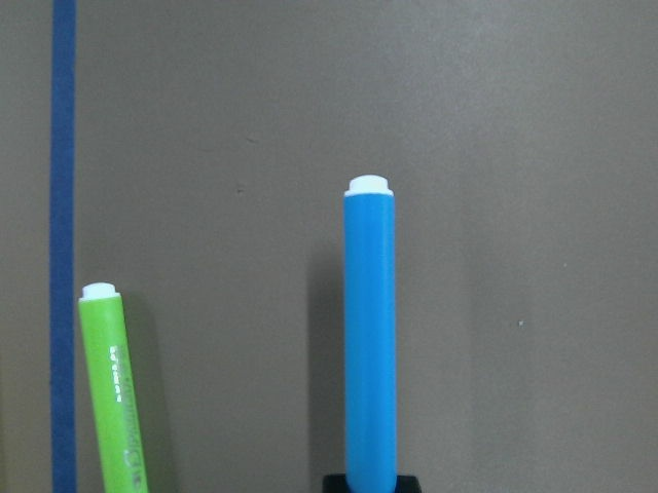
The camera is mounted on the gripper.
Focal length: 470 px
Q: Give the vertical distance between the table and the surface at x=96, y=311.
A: around 1.5 centimeters
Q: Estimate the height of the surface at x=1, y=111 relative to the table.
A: around 0.0 centimeters
